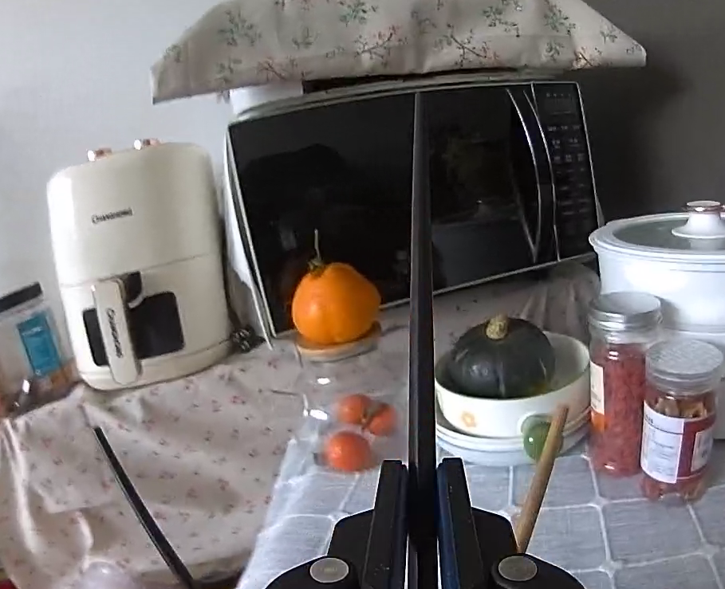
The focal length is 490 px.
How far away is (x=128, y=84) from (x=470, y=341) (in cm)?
71.6

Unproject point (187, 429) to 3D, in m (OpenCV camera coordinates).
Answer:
(-0.220, 0.160, 0.566)

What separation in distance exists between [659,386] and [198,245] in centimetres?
52.2

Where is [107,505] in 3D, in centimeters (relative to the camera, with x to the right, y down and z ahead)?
(-33.8, 25.7, 52.9)

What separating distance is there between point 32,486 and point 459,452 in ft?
1.756

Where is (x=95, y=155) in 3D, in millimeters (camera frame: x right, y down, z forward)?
(-360, -193, 571)

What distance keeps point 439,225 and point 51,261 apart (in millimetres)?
665

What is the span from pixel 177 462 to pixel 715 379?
0.580m

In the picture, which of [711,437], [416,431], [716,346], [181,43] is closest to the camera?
[416,431]

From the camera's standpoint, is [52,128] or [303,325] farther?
[52,128]

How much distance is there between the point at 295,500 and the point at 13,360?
0.434 metres

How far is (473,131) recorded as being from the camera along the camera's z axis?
0.548 m

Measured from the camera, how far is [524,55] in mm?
519

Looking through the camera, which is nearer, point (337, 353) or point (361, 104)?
point (337, 353)

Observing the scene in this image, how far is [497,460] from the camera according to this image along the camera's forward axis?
39.4 centimetres

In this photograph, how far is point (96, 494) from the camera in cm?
51.9

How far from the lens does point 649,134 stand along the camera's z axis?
0.660 meters

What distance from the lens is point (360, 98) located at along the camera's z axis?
0.513 meters

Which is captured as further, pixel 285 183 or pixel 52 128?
pixel 52 128

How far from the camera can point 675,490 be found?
28.9 cm

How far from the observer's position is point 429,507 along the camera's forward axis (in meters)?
0.105

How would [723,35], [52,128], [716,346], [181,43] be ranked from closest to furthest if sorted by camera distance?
[716,346], [181,43], [723,35], [52,128]

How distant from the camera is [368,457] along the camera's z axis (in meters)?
0.453
